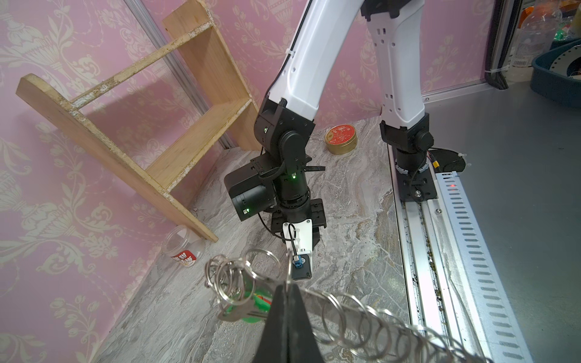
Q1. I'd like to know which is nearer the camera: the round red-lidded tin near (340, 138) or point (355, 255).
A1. Point (355, 255)

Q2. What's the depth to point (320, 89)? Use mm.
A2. 278 millimetres

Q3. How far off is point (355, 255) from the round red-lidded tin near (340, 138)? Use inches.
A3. 13.7 inches

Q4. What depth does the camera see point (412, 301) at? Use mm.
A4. 340 millimetres

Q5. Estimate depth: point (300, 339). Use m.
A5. 0.064 metres

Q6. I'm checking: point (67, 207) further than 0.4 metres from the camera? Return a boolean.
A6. True

